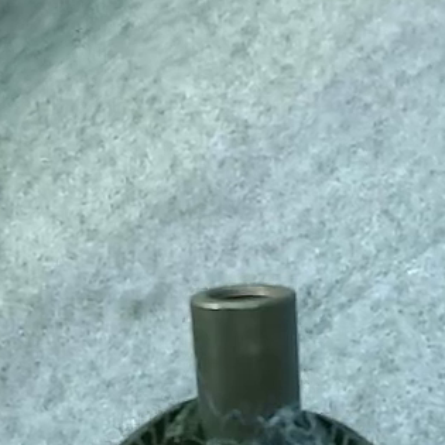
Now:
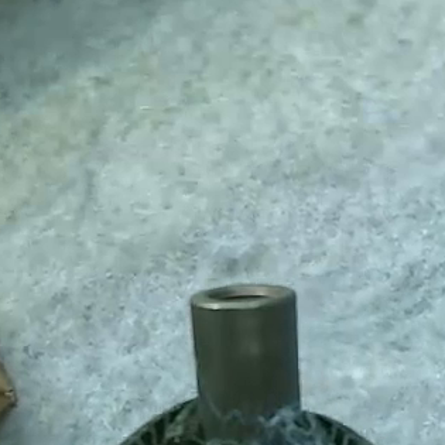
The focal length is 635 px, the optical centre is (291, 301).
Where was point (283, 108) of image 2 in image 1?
[175, 145]
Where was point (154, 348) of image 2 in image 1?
[70, 400]
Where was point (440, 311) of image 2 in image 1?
[338, 328]
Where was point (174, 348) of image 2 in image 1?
[89, 399]
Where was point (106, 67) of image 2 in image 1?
[5, 122]
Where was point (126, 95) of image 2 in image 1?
[25, 149]
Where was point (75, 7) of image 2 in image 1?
out of view
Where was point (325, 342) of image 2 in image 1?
hidden
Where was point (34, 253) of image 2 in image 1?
out of view
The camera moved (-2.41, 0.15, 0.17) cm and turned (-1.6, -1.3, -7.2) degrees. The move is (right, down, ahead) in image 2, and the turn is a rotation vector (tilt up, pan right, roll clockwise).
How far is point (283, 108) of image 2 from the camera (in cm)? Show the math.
Match in image 1: (175, 145)
Lens distortion: small
Corrected for the turn = (175, 145) rotated by (1.6, 1.3, 7.2) degrees = (211, 114)
Parallax in x = 211 - 283 = -72 px
Pixels from centre = 211 - 291 = -80 px
Depth = (focal length * move right - pixels from centre * move ahead) / parallax = (635 * (-2.41) - (-80) * 0.17) / (-72) = (-1530.35 - (-13.6)) / (-72) = -1516.75 / (-72) = 21.1 cm
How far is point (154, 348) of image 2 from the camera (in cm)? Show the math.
Match in image 1: (70, 400)
Lens distortion: small
Corrected for the turn = (70, 400) rotated by (1.6, 1.3, 7.2) degrees = (77, 354)
Parallax in x = 77 - 154 = -77 px
Pixels from centre = 77 - 291 = -214 px
Depth = (focal length * move right - pixels from centre * move ahead) / parallax = (635 * (-2.41) - (-214) * 0.17) / (-77) = (-1530.35 - (-36.38)) / (-77) = -1493.97 / (-77) = 19.4 cm
